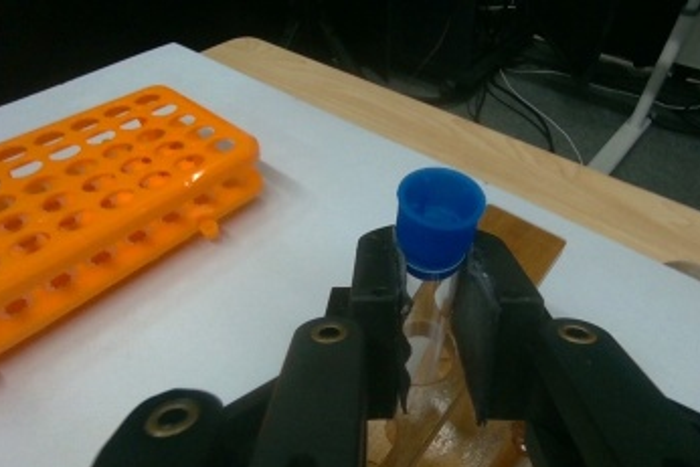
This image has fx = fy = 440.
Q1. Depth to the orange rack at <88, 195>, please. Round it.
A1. ~24 cm

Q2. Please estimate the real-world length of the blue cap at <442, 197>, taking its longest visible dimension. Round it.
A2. ~2 cm

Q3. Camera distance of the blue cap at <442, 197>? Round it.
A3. ~7 cm

